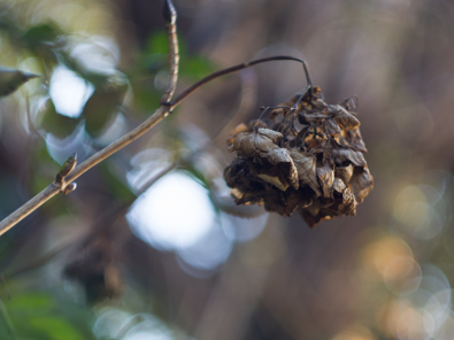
* **the dry seed pod width, estimated:** 0.051 m.
* **depth to the dry seed pod:** 0.266 m.
* **straight-line distance the twig at (174, 47) to the dry seed pod at (301, 160):** 0.058 m.
